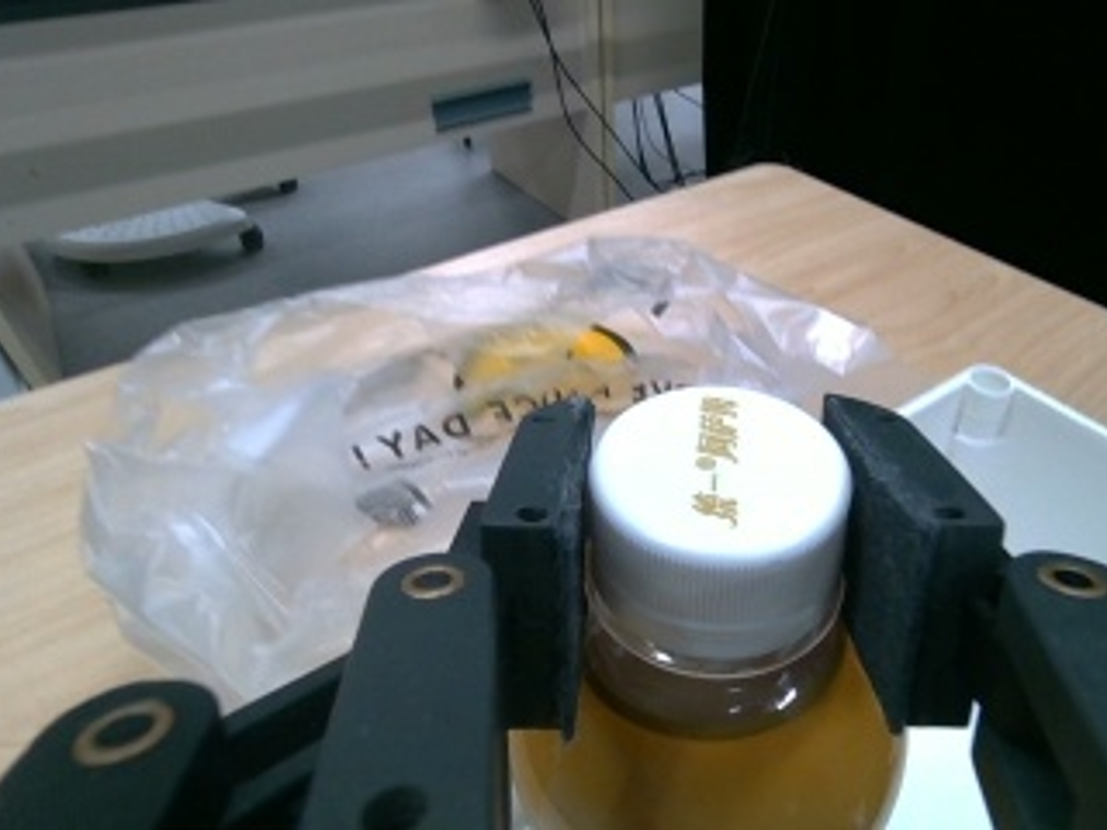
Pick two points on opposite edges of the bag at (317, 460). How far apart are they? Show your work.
True span ≈ 27.7 cm
Opposite edges: (93, 576), (708, 259)
Apparent span = √((708 - 93)² + (576 - 259)²) = 692 px
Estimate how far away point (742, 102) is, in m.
1.481
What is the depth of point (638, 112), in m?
1.807
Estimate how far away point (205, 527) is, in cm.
24.5
